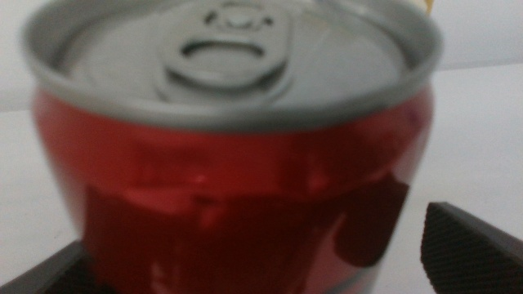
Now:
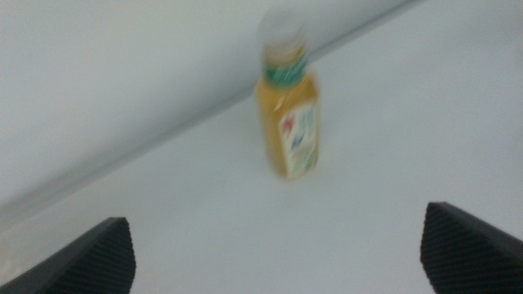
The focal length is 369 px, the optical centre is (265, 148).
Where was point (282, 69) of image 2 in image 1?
out of view
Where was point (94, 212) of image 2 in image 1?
out of view
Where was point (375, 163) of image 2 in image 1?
hidden
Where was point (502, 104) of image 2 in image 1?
out of view
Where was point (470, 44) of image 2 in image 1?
out of view
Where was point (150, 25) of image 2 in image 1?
out of view
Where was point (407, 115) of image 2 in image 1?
out of view
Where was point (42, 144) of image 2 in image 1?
out of view
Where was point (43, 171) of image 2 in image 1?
out of view
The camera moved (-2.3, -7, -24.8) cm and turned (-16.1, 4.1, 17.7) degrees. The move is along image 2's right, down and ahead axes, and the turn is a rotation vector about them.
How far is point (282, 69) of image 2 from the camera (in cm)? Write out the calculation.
Same point in image 1: out of view, so can't triangulate
Depth by eye: about 34.2 cm
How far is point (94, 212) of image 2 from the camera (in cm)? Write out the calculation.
Same point in image 1: out of view, so can't triangulate
Depth by eye: about 50.0 cm
